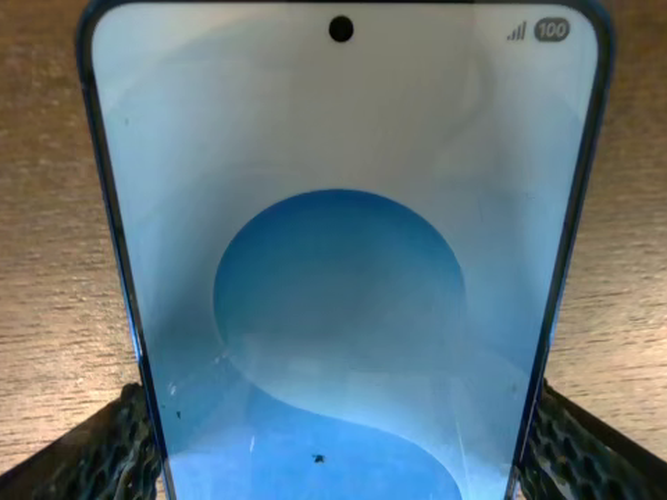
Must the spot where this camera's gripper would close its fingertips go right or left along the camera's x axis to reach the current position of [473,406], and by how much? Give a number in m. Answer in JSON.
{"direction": "right", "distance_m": 0.025}

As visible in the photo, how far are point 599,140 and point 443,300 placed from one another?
52 mm

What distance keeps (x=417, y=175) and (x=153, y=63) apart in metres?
0.041

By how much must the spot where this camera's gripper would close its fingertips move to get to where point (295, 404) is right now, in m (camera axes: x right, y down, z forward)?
(-0.008, -0.005, -0.010)

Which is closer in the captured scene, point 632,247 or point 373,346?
point 373,346

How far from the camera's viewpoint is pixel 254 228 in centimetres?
7.3

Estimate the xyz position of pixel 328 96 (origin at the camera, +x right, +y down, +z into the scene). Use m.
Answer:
(-0.001, -0.022, 0.064)

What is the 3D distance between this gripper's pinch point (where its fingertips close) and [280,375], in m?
0.020

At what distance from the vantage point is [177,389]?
8.5cm

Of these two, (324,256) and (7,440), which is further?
(7,440)

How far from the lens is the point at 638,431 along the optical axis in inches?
4.86

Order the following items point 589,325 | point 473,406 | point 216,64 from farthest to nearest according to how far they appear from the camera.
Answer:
point 589,325
point 473,406
point 216,64

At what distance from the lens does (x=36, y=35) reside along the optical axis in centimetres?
9.0

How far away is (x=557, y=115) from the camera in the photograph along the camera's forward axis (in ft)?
0.207

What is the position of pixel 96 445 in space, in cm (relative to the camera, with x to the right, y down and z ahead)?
(-3.7, 3.0, 7.0)

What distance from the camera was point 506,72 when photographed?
0.061 metres

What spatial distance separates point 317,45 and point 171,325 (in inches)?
2.07

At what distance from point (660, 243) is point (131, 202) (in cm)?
11.2

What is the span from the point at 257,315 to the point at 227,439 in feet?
0.095

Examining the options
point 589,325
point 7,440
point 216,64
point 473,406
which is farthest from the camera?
point 7,440

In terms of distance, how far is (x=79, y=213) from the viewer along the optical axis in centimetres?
10.5

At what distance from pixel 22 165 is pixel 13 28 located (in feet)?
0.092

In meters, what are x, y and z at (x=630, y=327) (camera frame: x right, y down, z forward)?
(0.074, 0.019, 0.110)

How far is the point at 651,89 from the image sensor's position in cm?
8.9

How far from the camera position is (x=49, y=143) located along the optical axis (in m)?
0.098

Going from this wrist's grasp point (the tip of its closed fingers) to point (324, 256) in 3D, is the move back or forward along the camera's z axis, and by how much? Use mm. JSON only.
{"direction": "back", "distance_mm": 21}

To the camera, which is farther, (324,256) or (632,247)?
(632,247)
